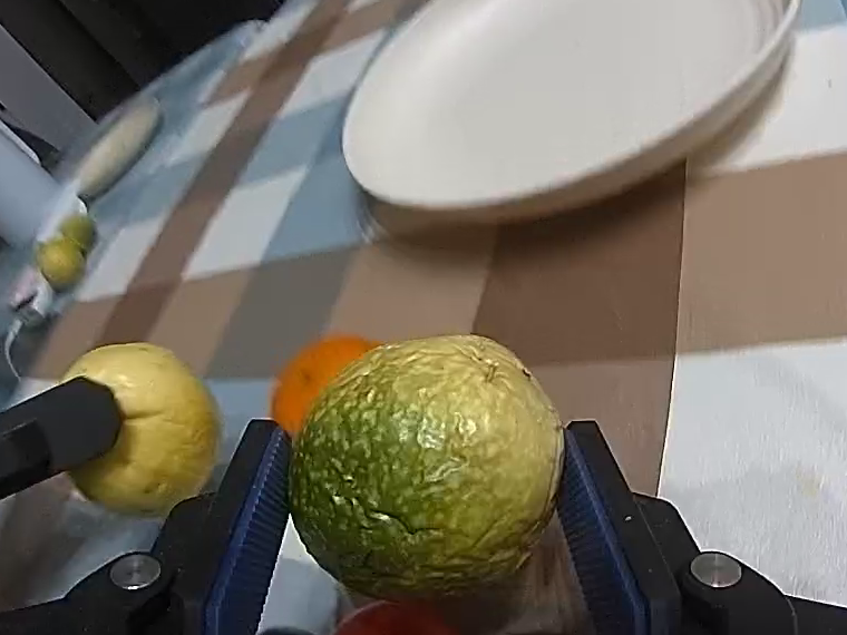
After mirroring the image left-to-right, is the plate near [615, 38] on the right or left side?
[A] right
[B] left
B
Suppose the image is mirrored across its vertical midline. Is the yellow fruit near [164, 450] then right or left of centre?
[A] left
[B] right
B
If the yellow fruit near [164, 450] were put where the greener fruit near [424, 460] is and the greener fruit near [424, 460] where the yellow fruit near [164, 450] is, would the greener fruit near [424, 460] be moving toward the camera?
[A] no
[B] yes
A
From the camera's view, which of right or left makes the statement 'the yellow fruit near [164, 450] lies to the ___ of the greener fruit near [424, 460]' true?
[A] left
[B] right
A
